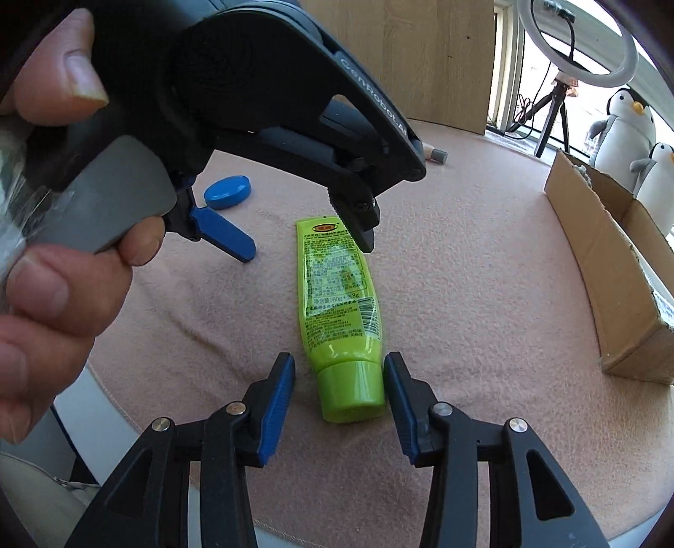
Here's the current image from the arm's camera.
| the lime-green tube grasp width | 41 millimetres. |
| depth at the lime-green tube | 139 millimetres. |
